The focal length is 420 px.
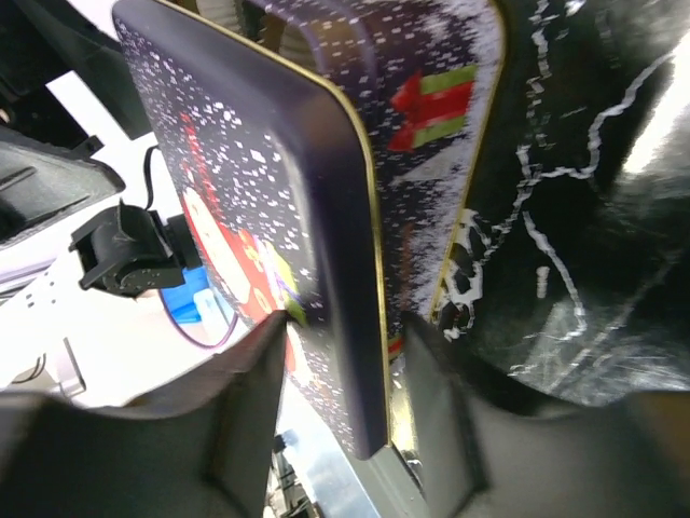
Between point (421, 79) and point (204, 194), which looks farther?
point (204, 194)

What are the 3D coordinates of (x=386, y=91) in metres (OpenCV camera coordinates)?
(0.008, -0.038, 0.092)

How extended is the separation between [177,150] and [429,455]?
0.481 feet

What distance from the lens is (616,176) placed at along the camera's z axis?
99 mm

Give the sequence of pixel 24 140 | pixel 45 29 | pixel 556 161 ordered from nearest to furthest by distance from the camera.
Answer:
pixel 556 161
pixel 24 140
pixel 45 29

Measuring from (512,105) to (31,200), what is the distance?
0.694ft

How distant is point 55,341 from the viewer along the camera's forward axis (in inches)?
17.49

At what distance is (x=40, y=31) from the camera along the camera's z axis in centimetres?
24.3

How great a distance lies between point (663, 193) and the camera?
91mm

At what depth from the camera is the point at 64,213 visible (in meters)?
0.199

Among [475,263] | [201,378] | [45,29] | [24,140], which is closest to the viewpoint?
[201,378]

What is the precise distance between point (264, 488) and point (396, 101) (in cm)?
10.0

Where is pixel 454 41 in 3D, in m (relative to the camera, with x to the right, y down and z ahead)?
(0.024, -0.051, 0.096)

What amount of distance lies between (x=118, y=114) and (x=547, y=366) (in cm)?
28.3

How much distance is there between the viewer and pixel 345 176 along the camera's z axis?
8.9cm

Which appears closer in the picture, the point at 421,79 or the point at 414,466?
the point at 421,79

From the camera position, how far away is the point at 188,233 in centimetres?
44.9

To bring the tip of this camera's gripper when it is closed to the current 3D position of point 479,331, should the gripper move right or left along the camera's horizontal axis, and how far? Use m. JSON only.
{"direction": "right", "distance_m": 0.052}

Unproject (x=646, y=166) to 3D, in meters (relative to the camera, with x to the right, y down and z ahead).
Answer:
(0.066, -0.021, 0.092)

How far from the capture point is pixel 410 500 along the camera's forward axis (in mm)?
296

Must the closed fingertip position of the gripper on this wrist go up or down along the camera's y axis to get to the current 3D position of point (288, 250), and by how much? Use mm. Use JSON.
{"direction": "up", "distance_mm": 23}

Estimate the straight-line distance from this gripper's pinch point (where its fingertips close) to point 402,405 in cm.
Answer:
12.5

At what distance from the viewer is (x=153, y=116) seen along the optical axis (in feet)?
0.592

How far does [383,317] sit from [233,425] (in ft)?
0.171

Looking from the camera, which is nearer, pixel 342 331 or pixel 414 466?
pixel 342 331

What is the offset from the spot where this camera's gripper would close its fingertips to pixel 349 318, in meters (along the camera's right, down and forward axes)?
(0.002, -0.005, -0.039)

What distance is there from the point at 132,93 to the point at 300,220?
22.7 cm
